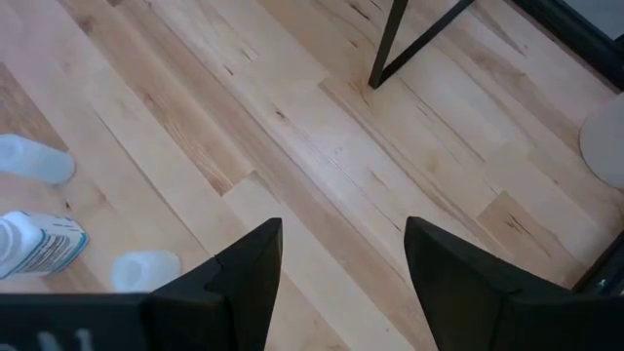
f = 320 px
Prompt: From the camera's view, is the claim 'the bottle at (44,239) is not left of the white cap at (146,269)' mistaken?
Response: yes

Prompt: If something is placed just left of the bottle at (44,239) in the picture, is it on the side of the bottle at (44,239) that faces the white cap at (146,269)?
Response: no

